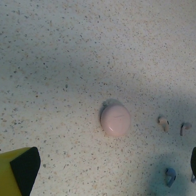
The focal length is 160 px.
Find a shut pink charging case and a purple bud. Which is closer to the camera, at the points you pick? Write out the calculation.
Shut pink charging case: pixel (115, 119), depth ≈ 23.2 cm
Purple bud: pixel (170, 176), depth ≈ 29.8 cm
Comparison: 23.2 < 29.8
Answer: shut pink charging case
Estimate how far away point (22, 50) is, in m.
0.201
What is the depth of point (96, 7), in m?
0.275
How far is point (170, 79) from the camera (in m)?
0.349
